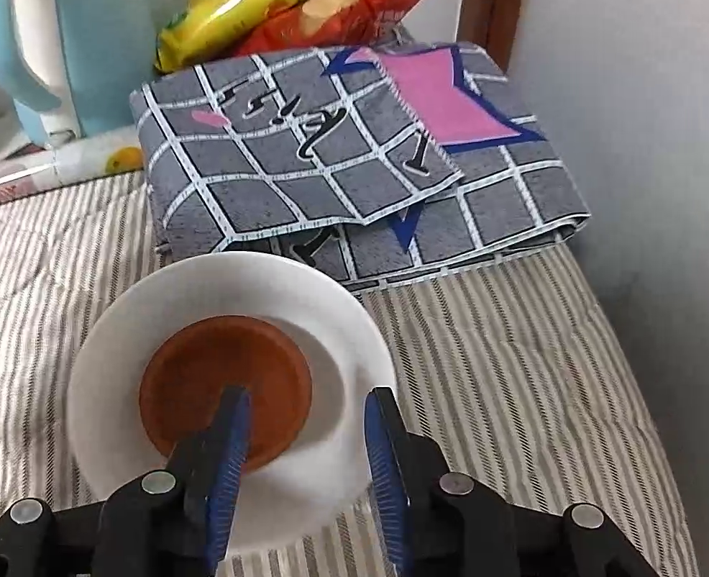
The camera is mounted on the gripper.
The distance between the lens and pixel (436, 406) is 21.1 cm.
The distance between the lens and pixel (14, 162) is 26.6 cm.
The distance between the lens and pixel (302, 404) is 17.0 cm.
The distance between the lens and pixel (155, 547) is 5.9 cm.
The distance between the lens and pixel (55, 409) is 18.9 cm.
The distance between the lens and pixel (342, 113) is 27.1 cm.
